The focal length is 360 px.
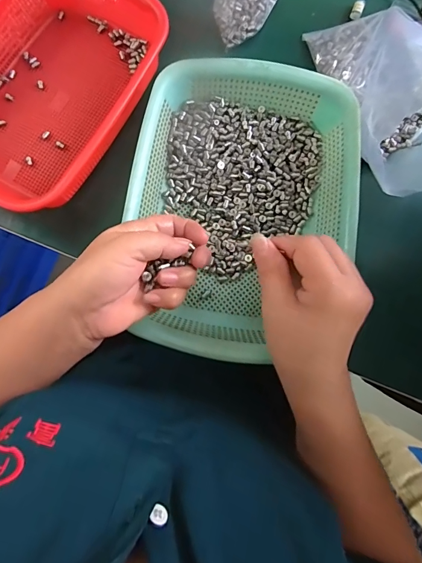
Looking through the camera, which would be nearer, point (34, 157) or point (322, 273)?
point (322, 273)

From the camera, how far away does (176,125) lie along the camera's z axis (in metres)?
0.40

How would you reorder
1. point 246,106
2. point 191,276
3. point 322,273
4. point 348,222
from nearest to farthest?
point 322,273, point 191,276, point 348,222, point 246,106

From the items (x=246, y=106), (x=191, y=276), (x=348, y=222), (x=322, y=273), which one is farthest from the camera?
(x=246, y=106)

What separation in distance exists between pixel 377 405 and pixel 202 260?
1186 mm

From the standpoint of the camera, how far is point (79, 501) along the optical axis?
21.4 centimetres

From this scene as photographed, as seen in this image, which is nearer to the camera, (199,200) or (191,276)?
(191,276)

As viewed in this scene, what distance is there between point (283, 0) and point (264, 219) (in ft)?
1.04

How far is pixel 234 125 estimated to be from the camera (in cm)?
40.3

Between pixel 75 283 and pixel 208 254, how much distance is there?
112mm

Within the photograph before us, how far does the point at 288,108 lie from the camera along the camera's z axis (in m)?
0.40

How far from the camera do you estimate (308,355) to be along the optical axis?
26.1 cm

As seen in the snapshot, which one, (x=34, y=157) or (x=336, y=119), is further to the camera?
(x=34, y=157)

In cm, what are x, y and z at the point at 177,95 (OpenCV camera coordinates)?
(-3.8, -21.4, 38.6)

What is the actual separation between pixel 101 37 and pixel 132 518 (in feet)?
1.64

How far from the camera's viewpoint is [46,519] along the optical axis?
0.666 feet

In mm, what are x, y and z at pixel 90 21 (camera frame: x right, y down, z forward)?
(-160, -346, 429)

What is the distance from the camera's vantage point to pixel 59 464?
23.1cm

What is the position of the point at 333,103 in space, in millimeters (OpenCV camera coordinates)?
(134, -196, 376)

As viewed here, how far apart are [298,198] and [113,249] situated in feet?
0.78

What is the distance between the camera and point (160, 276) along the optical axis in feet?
0.98

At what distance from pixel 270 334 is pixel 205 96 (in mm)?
282

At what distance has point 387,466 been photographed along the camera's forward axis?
37.32 inches
